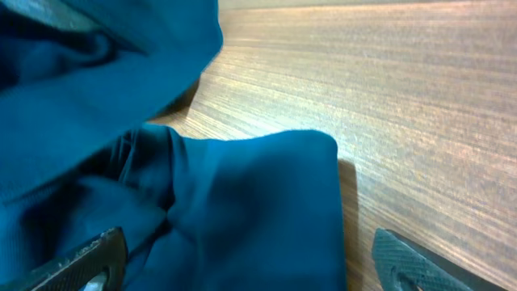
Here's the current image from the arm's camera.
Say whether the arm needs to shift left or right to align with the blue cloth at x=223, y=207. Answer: left
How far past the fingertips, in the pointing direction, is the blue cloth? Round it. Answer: 8 centimeters
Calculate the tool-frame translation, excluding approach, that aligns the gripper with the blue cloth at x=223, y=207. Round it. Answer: left 2 centimeters / down 5 centimeters
